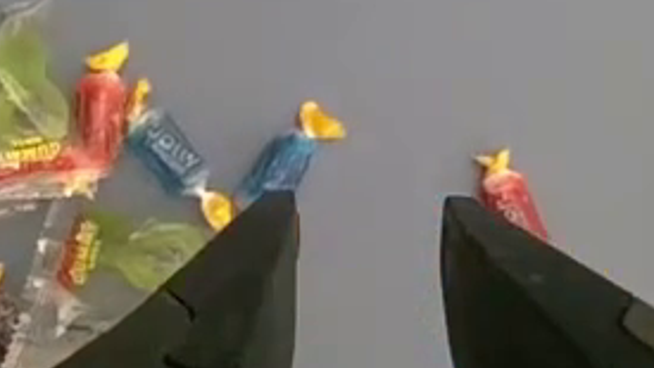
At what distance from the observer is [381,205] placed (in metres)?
0.28

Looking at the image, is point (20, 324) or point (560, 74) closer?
point (20, 324)

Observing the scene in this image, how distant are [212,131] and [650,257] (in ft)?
0.57

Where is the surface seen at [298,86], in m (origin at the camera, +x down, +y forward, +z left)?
(-0.036, 0.279, 0.011)

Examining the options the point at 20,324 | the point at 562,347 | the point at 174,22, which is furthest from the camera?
the point at 174,22

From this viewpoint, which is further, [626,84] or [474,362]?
[626,84]

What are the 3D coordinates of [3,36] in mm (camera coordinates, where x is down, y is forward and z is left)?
(-49, 249, 108)

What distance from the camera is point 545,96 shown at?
299mm

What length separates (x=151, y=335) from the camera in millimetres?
66

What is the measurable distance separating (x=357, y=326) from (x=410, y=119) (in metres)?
0.08

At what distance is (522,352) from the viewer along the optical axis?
0.08m

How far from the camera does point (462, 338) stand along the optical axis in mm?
98

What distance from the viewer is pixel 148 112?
0.26 metres

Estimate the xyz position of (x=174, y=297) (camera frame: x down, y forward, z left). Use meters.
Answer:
(0.011, 0.073, 0.014)

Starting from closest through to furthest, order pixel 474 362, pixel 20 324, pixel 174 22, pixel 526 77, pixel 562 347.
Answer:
pixel 562 347 < pixel 474 362 < pixel 20 324 < pixel 174 22 < pixel 526 77

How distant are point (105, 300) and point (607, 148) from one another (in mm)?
195

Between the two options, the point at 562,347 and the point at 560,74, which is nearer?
the point at 562,347

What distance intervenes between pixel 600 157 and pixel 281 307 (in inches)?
9.73

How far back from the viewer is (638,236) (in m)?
0.30

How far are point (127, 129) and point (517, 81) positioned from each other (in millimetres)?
148

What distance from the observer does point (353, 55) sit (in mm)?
284

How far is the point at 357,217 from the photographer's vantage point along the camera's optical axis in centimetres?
28.0

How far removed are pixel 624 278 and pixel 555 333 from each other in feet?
0.81
